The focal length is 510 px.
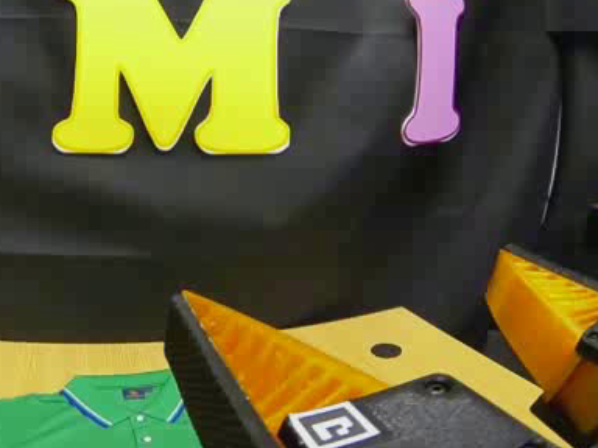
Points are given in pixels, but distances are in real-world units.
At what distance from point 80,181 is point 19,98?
15.2cm

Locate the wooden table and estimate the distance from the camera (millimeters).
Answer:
[2, 367], 562 millimeters

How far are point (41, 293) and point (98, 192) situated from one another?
0.19 meters

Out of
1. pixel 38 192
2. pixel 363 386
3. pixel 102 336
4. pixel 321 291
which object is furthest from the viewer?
pixel 321 291

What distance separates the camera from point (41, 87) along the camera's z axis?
56.0cm

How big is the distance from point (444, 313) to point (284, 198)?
1.621ft

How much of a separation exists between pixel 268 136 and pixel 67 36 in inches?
12.98

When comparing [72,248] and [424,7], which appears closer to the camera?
[72,248]

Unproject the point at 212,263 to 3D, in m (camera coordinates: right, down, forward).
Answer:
(-0.125, 0.066, 0.739)

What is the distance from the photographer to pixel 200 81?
0.65m

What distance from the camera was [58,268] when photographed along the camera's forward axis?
634 mm

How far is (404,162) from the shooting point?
0.83 metres

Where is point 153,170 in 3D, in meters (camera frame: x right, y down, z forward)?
(-0.199, -0.083, 0.656)

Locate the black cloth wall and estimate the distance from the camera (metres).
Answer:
(64, 185), 0.604 metres

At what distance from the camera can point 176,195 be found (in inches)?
26.71

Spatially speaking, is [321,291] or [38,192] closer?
[38,192]

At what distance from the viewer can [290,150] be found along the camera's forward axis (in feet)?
2.44

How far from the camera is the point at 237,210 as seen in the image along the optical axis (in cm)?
73.1

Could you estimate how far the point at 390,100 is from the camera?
0.77 metres
